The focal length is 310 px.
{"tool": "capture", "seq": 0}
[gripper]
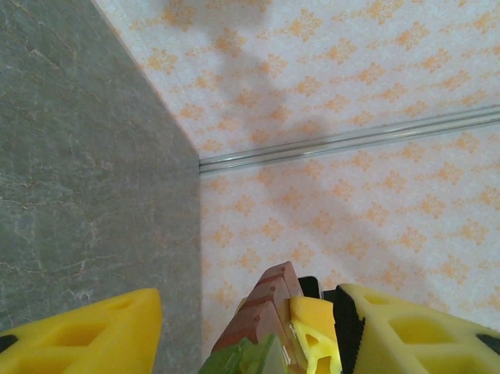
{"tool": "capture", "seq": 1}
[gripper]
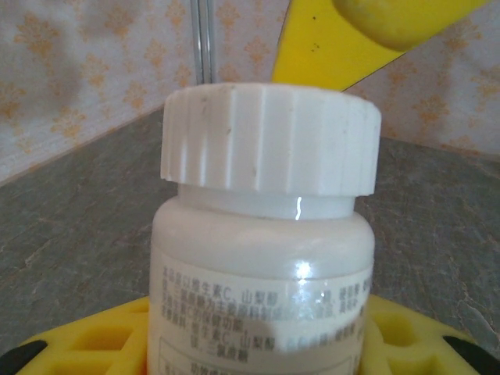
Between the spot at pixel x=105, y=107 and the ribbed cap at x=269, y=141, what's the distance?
The direct distance between the spot at pixel x=105, y=107 and the ribbed cap at x=269, y=141 works out to 0.562m.

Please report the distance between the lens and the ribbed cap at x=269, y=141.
From the lens, the ribbed cap at x=269, y=141 is about 0.043m away.

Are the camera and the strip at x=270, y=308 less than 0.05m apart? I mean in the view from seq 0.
no

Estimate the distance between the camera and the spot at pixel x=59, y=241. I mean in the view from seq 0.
In camera coordinates, the spot at pixel x=59, y=241 has a depth of 0.291m.

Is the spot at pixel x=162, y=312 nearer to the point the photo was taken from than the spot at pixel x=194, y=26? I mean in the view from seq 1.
yes

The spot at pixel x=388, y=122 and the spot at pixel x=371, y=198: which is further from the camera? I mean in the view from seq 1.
From the camera's viewpoint, the farther of the spot at pixel x=388, y=122 and the spot at pixel x=371, y=198 is the spot at pixel x=388, y=122.

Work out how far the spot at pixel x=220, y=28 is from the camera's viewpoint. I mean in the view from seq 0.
From where the picture was taken, the spot at pixel x=220, y=28 is about 0.487m away.

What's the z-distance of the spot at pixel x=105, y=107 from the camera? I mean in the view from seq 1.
The spot at pixel x=105, y=107 sits 0.529m from the camera.

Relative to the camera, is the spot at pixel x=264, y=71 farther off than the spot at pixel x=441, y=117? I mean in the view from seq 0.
no

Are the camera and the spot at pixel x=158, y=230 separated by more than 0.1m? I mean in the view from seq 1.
no

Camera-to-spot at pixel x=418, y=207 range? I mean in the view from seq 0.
The distance between the lens and the spot at pixel x=418, y=207 is 0.700m.

